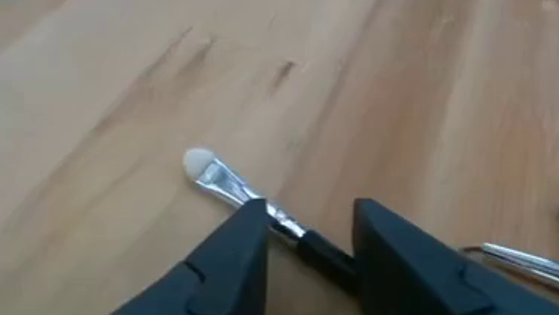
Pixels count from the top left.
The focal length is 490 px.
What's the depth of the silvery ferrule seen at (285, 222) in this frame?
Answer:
Estimated at 4.3 in.
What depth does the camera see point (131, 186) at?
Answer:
It's roughly 4.3 in from the lens.
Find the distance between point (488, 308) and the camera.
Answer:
About 2.5 in.
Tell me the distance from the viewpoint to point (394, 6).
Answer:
It's about 6.8 in away.
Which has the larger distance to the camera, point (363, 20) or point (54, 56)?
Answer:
That's point (363, 20).
